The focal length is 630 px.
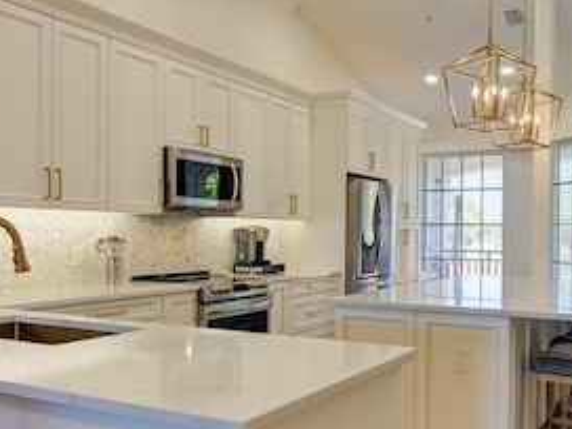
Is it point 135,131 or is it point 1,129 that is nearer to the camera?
point 1,129

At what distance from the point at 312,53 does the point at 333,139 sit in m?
0.97

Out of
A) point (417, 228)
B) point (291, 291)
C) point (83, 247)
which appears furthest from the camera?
point (417, 228)

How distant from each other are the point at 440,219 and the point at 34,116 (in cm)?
530

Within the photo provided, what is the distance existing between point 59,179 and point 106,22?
1022 mm

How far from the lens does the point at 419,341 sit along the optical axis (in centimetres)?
302

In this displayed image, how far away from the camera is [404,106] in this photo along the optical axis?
24.1 feet

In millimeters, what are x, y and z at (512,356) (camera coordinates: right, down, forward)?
(1059, 662, 2785)

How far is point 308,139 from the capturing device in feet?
19.1

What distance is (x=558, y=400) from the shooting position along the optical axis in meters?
4.01

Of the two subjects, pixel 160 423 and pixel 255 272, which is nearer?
pixel 160 423

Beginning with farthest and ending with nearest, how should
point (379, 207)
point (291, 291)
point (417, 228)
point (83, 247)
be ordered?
point (417, 228) → point (379, 207) → point (291, 291) → point (83, 247)

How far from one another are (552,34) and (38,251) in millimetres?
3910

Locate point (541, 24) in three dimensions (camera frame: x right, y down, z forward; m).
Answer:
(1.98, -1.46, 4.67)

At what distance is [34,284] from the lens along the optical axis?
12.8 ft

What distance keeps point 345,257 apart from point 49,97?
280 centimetres

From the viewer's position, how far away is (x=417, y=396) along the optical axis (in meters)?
3.02

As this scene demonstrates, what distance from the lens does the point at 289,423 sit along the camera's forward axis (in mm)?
1310

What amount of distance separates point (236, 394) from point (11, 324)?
1.67m

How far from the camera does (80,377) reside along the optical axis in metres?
1.45

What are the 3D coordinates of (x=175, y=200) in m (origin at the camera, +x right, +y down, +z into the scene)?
(-0.72, -0.09, 4.39)

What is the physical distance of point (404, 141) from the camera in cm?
674

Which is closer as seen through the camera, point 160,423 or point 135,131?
point 160,423
